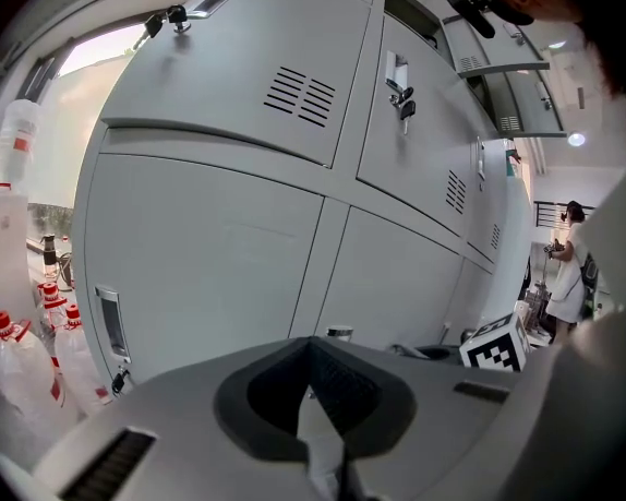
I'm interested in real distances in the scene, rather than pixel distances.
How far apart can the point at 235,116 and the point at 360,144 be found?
134 millimetres

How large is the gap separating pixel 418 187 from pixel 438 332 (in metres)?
0.307

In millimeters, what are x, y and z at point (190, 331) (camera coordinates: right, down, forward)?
(-132, 86, 139)

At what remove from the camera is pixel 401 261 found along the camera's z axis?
21.1 centimetres

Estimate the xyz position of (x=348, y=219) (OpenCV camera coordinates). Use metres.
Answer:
(0.039, -0.034, 0.176)

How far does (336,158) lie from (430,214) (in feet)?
0.548

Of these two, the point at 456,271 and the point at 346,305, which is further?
the point at 456,271

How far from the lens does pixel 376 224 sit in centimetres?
18.9

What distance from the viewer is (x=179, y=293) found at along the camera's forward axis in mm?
131

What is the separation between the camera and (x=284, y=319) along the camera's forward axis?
0.559ft

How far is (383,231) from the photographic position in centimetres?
19.4

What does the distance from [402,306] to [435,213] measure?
0.153 metres

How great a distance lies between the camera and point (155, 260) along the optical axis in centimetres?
12.0

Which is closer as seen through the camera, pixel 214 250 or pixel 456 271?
pixel 214 250

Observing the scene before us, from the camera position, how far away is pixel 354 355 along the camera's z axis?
0.078 meters

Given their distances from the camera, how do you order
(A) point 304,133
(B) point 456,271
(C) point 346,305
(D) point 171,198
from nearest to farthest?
(D) point 171,198
(A) point 304,133
(C) point 346,305
(B) point 456,271

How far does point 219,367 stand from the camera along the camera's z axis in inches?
2.38

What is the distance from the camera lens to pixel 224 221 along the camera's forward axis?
0.452ft

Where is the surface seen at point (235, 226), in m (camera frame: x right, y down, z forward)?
(-0.071, -0.023, 0.142)

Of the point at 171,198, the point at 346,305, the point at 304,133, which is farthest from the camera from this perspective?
the point at 346,305

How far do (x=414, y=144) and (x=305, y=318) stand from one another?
276 mm

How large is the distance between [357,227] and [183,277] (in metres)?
0.188
